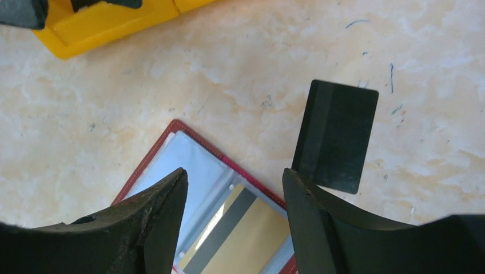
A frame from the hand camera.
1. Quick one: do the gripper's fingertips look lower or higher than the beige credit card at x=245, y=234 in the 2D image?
Higher.
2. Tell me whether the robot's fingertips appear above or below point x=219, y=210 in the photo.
Above.
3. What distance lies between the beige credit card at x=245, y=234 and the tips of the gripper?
7.2 centimeters.
